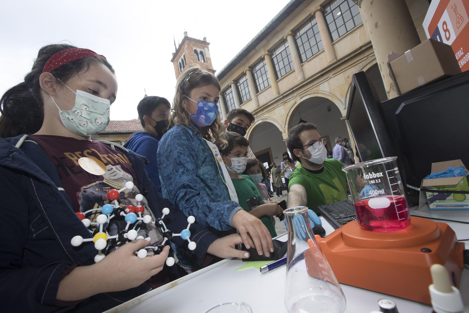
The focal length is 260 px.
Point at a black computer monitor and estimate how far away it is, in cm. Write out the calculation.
Position in the image: (367, 120)
Edge pixels: (357, 73), (375, 159)
Size in pixels = sqrt((375 - 357)^2 + (159 - 73)^2) = 88 px
Physical size ≈ 23.7 cm
Depth = focal length * physical size / size in pixels = 260 * 23.7 / 88 = 70.0 cm
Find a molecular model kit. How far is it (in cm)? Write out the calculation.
Position in the image: (127, 233)
Edge pixels: (78, 217), (190, 233)
Size in pixels = sqrt((190 - 78)^2 + (233 - 217)^2) = 113 px
Physical size ≈ 19.5 cm
Depth = focal length * physical size / size in pixels = 260 * 19.5 / 113 = 44.9 cm
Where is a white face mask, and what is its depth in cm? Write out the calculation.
Position in the image: (85, 114)
Edge pixels: (59, 113), (108, 115)
Size in pixels = sqrt((108 - 59)^2 + (115 - 113)^2) = 49 px
Physical size ≈ 13.1 cm
Depth = focal length * physical size / size in pixels = 260 * 13.1 / 49 = 69.5 cm
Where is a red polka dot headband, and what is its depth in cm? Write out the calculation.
Position in the image: (68, 58)
Edge pixels: (44, 65), (103, 55)
Size in pixels = sqrt((103 - 44)^2 + (65 - 55)^2) = 60 px
Physical size ≈ 15.9 cm
Depth = focal length * physical size / size in pixels = 260 * 15.9 / 60 = 68.9 cm
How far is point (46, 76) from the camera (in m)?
0.671
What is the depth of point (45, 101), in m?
0.681
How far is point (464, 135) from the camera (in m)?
0.696
